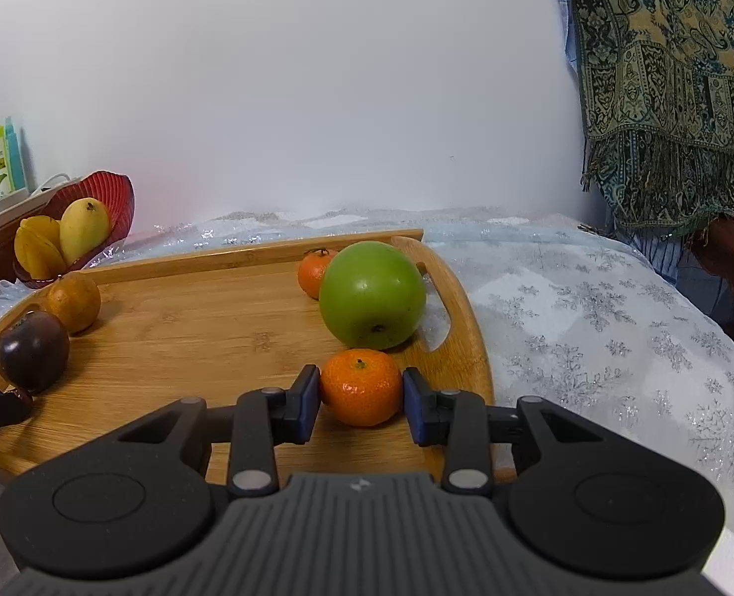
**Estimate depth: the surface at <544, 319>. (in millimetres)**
Roughly 237 mm

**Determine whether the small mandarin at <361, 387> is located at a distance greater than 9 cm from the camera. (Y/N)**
Y

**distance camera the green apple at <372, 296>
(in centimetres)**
Roughly 17.6 cm

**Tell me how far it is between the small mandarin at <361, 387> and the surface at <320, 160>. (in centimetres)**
Roughly 49.6 cm

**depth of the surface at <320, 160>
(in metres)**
Roughly 0.554 m

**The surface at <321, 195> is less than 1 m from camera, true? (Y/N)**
Y

